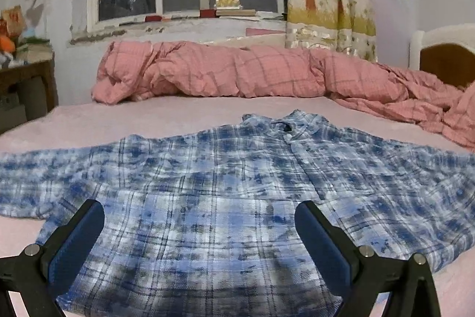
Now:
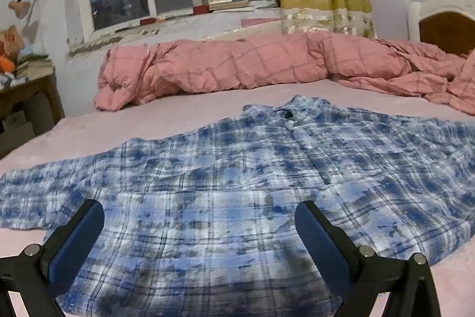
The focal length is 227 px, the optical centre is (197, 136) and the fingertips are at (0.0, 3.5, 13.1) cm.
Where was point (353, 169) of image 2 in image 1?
[347, 187]
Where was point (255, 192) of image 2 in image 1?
[256, 201]
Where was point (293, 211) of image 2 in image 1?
[292, 221]
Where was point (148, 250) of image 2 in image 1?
[148, 250]
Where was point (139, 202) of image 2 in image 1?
[141, 201]
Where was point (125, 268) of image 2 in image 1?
[124, 267]
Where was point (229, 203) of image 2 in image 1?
[231, 209]
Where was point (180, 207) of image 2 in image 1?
[183, 210]
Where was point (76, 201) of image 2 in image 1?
[75, 194]
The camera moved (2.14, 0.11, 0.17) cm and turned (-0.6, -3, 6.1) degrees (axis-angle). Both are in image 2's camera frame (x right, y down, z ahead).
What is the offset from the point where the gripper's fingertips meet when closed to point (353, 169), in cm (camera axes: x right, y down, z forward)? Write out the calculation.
Same point in image 1: (347, 187)
Lens distortion: too large to triangulate
Depth by eye ≈ 25.4 cm
Right of the camera ≈ 21.3 cm
Down from the camera ≈ 4.5 cm
From the fingertips = (right, down, depth) − fingertips = (21.3, 4.5, 25.4) − (0.0, 3.5, 13.1) = (21.3, 1.0, 12.3) cm
Is that point where the fingertips would close? no
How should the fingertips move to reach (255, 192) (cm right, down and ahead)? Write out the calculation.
Same point in image 1: (256, 201)
Lens distortion: too large to triangulate
Depth by eye ≈ 21.1 cm
Right of the camera ≈ 5.6 cm
Down from the camera ≈ 5.5 cm
From the fingertips = (right, down, depth) − fingertips = (5.6, 5.5, 21.1) − (0.0, 3.5, 13.1) = (5.6, 2.0, 8.0) cm
Is that point where the fingertips would close? no
